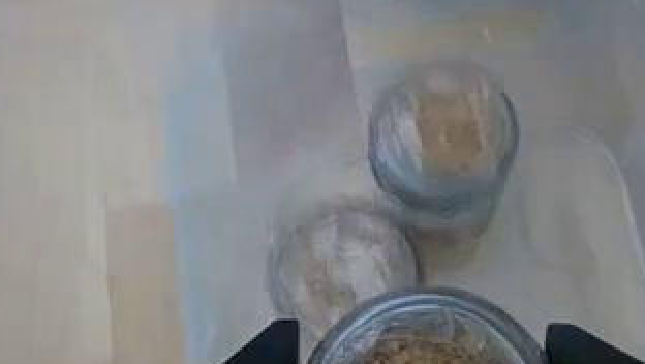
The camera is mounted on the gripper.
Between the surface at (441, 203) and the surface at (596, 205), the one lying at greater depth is the surface at (596, 205).
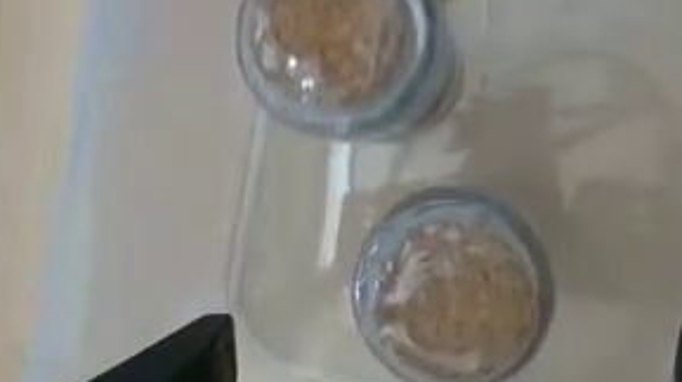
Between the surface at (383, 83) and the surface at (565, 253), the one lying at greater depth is the surface at (565, 253).
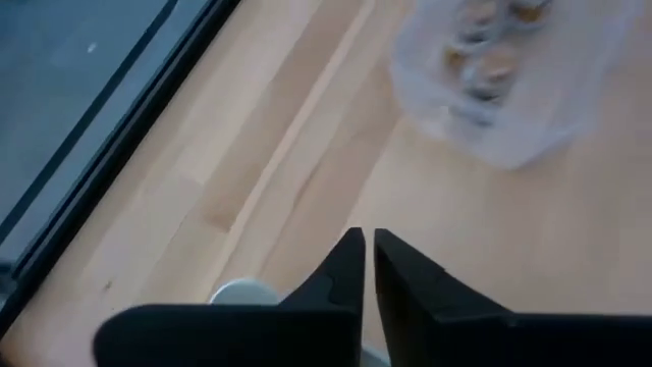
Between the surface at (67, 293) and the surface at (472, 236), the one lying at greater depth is the surface at (67, 293).
